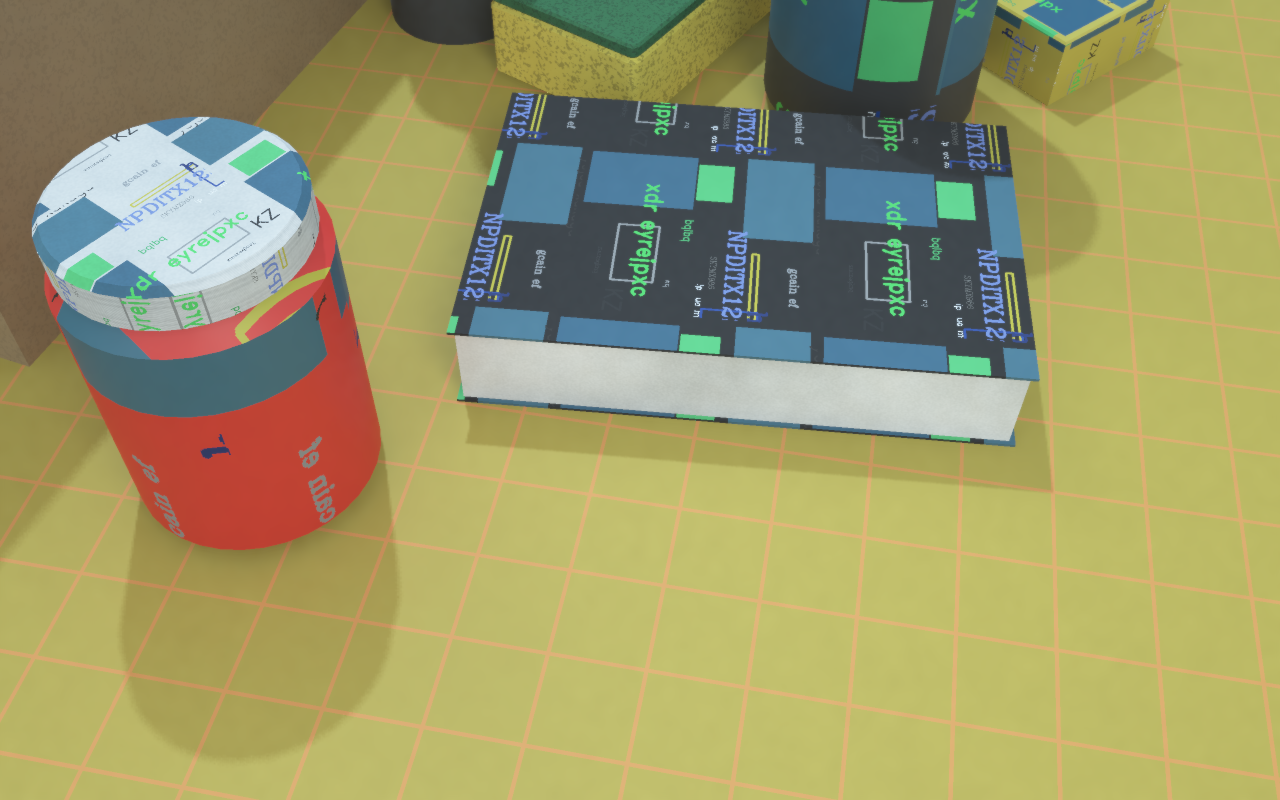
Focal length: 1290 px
Would the jar near (212,327) be more than 10cm from the camera in this shot? (yes/no)
Yes
What is the distance between the camera and the point at (443,38)? Give it in centimeters. Tell me briefly.
The depth at the point at (443,38) is 55.0cm.
Would you say the point at (1061,176) sits under 30cm away from the camera? (yes/no)
No
Is the book near (749,270) less than 55cm out from the lens? (yes/no)
Yes
distance the jar near (212,327) and the point at (717,215)
Give it in centimeters. Tell me briefly.
The jar near (212,327) and the point at (717,215) are 18.1cm apart.
Please identify which of the point at (4,403) and the point at (83,167) is nearest the camera. Answer in a sentence.
Measured from the camera, the closer of the point at (4,403) and the point at (83,167) is the point at (83,167).
What's the as-the-crow-flies distance from the book near (749,270) to the point at (872,206)? Give it in centimeters. Answer in a sentence.
Measured in 3D, the distance from the book near (749,270) to the point at (872,206) is 5.4cm.
Tell me how far into the scene the point at (973,563) sits, measured from the camera. Give it in centimeters. Answer in a sentence.
The image puts the point at (973,563) at a depth of 38.3cm.
